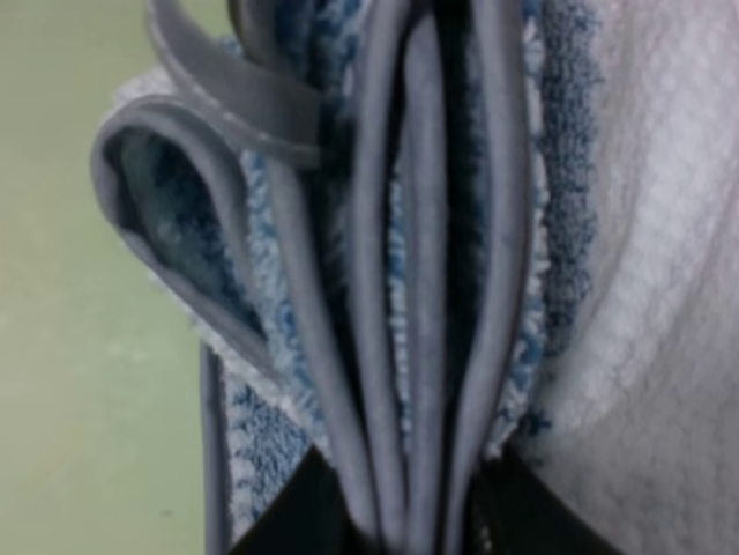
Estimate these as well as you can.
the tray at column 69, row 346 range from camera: 23.0 centimetres
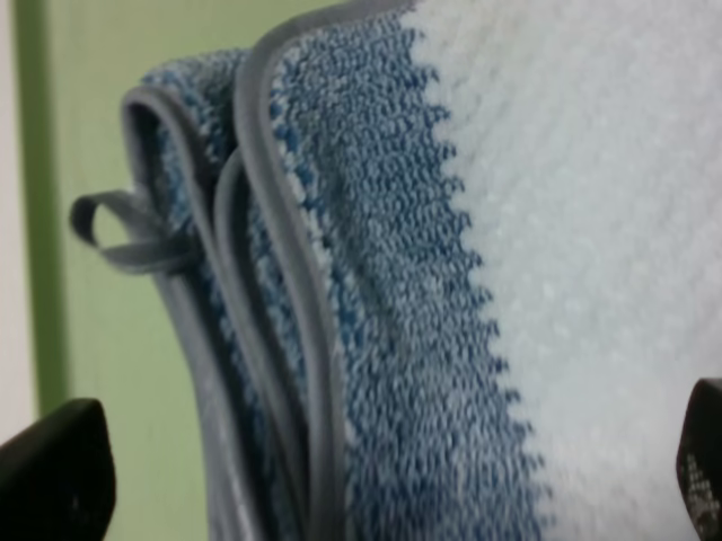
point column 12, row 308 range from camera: 24.5 centimetres
